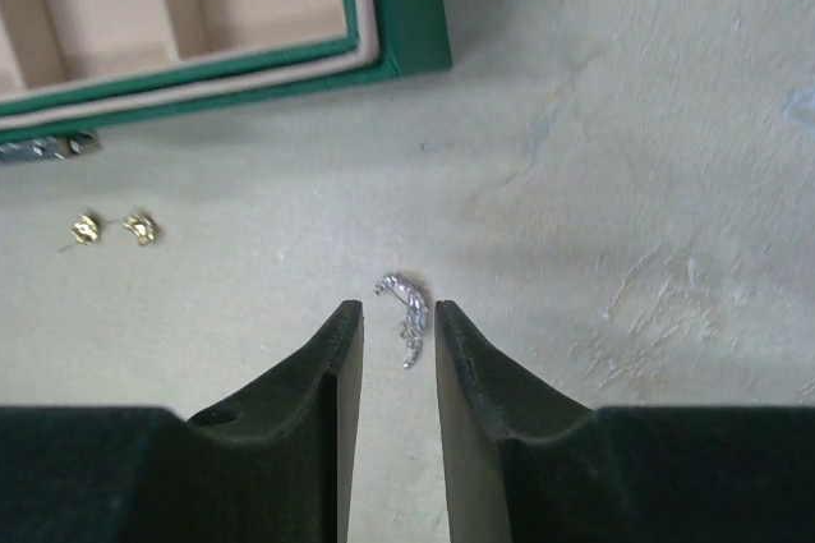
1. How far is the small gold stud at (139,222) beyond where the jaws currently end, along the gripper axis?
about 0.065 m
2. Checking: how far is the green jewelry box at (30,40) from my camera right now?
about 0.148 m
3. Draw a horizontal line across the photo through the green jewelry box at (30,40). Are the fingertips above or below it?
below
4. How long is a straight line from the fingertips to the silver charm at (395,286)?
about 0.051 m
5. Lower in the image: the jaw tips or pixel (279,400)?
pixel (279,400)
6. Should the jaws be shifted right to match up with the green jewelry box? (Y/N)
N
